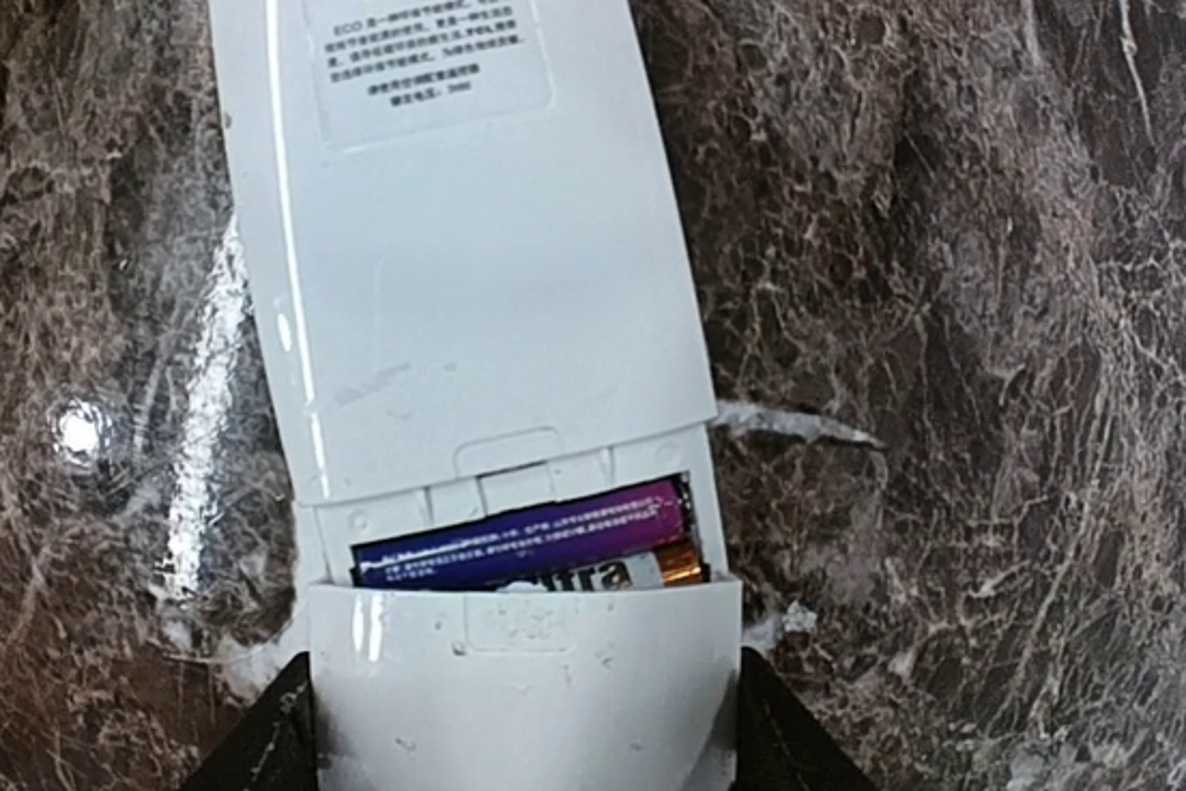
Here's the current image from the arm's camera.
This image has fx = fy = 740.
- how long the dark bluish battery @ (533, 540) is? No need to be exact.
- 4 centimetres
